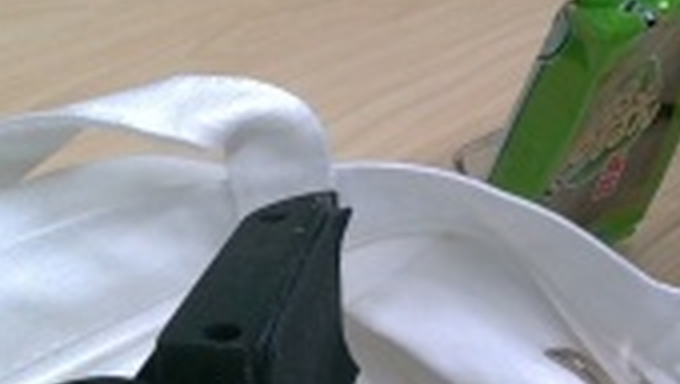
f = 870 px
The camera sees the spot at pixel (x=218, y=378) at a depth of seventy-eight millimetres.
Between the spot at pixel (x=218, y=178) and the spot at pixel (x=14, y=102), the one that lies farther from the camera is the spot at pixel (x=14, y=102).
The spot at pixel (x=522, y=238) lies at roughly two hundred five millimetres from the camera.
The range from the camera to the spot at pixel (x=670, y=290) is one hundred eighty-nine millimetres.
The z-distance from the camera to the spot at pixel (x=642, y=298) is one hundred ninety-three millimetres.
